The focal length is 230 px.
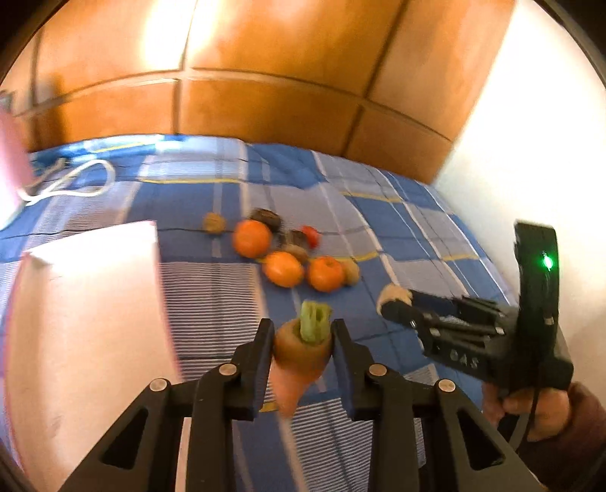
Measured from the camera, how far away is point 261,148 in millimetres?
409

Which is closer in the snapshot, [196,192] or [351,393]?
[351,393]

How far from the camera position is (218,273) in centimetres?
22.7

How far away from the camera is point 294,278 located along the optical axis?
0.229m

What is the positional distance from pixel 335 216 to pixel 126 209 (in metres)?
0.299

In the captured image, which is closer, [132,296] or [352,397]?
[352,397]

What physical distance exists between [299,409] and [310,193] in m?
0.310

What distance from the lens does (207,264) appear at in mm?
231

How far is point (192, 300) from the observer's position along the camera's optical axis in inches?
7.80

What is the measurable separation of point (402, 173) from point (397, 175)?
0.265 ft

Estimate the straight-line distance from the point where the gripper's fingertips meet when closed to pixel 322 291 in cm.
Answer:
12.1

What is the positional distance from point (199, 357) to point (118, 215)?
215 mm

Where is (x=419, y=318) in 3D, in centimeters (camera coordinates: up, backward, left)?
(-4.3, -16.3, -9.3)

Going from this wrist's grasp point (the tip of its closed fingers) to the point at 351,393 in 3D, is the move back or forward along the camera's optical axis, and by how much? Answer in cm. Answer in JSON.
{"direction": "back", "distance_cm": 6.3}

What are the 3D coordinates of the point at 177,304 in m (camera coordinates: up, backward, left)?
(-0.038, -0.190, 0.114)

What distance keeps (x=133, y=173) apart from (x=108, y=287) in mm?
216

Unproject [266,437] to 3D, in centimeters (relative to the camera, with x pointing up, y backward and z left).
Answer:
(-13.0, -13.8, 2.6)

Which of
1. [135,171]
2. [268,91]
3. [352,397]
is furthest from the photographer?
[268,91]

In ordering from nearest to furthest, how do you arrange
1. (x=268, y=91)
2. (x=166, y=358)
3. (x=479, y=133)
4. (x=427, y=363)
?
(x=166, y=358) → (x=427, y=363) → (x=268, y=91) → (x=479, y=133)

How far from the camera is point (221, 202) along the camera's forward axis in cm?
29.9

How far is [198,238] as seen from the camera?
0.818 feet

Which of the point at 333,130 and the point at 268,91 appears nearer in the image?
the point at 268,91

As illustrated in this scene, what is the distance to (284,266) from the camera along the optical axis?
0.738 feet

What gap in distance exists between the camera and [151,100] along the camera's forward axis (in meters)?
0.289

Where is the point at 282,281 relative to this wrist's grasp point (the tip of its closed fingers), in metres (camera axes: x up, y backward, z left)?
(0.018, -0.096, 0.018)

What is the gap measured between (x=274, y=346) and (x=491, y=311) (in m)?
0.194

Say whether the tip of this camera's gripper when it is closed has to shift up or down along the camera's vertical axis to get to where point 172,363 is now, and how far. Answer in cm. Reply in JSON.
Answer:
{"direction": "down", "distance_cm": 3.4}
